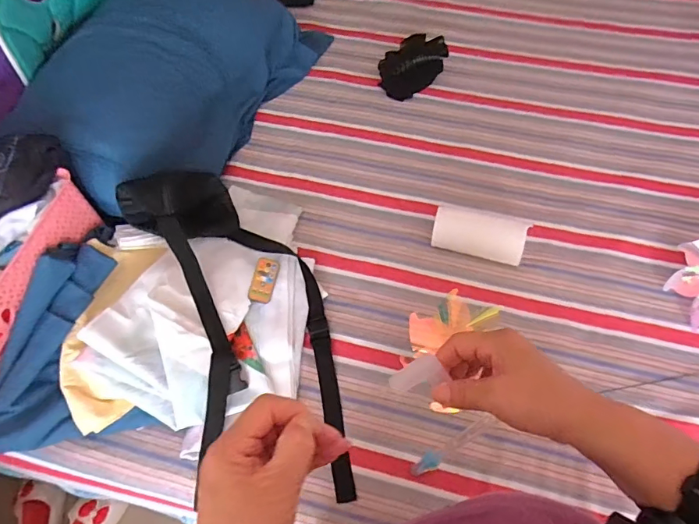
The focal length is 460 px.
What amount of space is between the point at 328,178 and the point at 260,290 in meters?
0.308

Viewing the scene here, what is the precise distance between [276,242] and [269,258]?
0.040 meters

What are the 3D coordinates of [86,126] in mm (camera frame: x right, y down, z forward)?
(-475, -246, 863)

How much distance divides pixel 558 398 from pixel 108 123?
892mm

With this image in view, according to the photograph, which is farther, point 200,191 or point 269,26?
point 269,26

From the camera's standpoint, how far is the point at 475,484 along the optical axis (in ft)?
2.271

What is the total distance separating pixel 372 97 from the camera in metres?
1.095

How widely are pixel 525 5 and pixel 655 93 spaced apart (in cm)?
42.2

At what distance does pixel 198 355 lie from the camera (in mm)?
751

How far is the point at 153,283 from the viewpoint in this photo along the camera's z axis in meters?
0.814

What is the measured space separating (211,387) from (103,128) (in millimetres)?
516

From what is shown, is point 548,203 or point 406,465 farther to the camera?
point 548,203

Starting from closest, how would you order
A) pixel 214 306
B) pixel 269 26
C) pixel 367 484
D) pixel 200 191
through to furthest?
1. pixel 367 484
2. pixel 214 306
3. pixel 200 191
4. pixel 269 26

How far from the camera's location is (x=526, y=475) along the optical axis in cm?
69.8

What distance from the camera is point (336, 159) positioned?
3.328 feet

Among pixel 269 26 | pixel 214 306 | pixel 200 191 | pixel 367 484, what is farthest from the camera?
pixel 269 26

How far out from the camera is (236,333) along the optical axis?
0.804 meters

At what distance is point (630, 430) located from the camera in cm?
27.8

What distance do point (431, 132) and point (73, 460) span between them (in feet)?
3.081

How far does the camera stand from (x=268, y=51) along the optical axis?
1.080 metres

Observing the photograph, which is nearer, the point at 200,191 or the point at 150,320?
the point at 150,320

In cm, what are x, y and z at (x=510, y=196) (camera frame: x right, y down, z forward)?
(34.0, -13.7, 94.1)

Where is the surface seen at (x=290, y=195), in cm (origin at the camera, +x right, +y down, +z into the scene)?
(-12.4, -14.2, 98.4)
